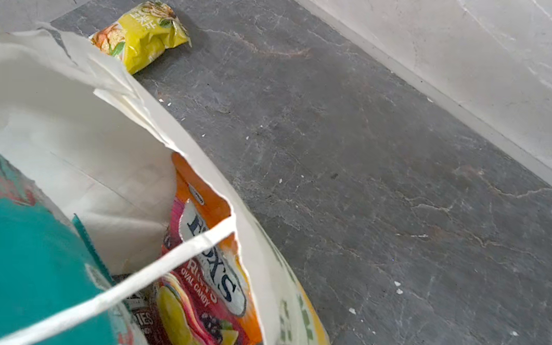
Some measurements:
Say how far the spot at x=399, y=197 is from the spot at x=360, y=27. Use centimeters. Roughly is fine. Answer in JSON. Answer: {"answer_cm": 26}
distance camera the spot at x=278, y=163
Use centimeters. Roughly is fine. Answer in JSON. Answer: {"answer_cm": 42}
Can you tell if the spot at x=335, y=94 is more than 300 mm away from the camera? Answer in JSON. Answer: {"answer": true}
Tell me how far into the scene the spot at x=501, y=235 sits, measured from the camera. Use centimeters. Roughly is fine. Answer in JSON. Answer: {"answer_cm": 37}
